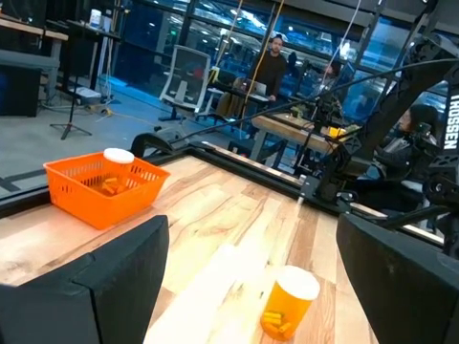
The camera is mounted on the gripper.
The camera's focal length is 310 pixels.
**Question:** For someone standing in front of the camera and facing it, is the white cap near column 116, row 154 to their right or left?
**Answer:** right

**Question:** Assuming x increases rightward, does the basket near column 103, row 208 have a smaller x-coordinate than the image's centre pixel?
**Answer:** yes

